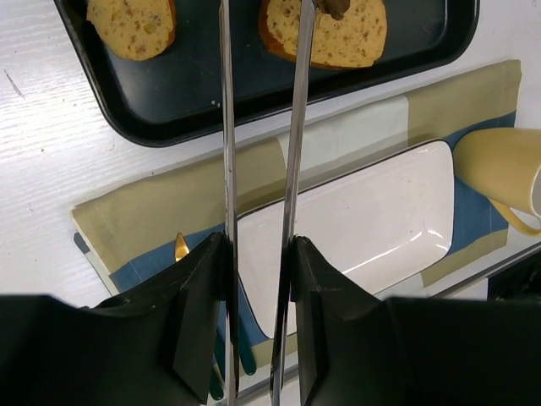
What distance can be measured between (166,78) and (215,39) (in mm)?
48

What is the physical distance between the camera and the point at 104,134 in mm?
255

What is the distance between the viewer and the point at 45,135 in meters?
0.24

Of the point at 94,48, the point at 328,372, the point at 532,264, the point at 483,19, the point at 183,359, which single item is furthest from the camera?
the point at 532,264

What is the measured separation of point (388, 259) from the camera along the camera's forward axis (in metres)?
0.38

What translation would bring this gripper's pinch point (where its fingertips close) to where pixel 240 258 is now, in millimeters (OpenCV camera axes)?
(-21, 31, 154)

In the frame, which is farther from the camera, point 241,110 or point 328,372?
point 241,110

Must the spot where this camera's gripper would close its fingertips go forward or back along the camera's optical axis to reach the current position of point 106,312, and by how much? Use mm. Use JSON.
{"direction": "back", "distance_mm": 88}

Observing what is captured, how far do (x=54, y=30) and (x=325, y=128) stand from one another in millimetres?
220

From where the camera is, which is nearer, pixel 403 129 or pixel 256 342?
pixel 403 129

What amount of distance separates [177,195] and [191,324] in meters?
0.20

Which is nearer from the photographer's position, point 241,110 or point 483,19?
point 241,110

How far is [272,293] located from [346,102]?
0.20 metres

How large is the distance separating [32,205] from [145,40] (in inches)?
6.10

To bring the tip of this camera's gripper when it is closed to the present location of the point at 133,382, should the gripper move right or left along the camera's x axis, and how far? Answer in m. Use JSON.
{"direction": "left", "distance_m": 0.020}

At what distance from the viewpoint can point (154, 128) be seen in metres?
0.26

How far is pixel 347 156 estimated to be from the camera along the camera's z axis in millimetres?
324

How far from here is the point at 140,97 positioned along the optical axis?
0.25 metres

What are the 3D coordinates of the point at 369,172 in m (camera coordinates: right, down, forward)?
(0.097, -0.032, 0.324)

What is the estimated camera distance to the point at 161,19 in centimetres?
20.7

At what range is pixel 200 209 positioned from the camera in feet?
0.96

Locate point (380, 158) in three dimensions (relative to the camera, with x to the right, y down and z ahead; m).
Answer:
(0.105, -0.045, 0.317)

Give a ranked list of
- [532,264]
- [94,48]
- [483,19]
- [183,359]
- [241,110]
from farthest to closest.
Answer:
1. [532,264]
2. [483,19]
3. [241,110]
4. [94,48]
5. [183,359]

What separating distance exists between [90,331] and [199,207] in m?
0.25

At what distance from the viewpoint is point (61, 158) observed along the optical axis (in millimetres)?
250

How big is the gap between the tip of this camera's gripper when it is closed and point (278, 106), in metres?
0.16

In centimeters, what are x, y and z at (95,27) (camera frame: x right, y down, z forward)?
(-11.9, -12.2, 22.4)
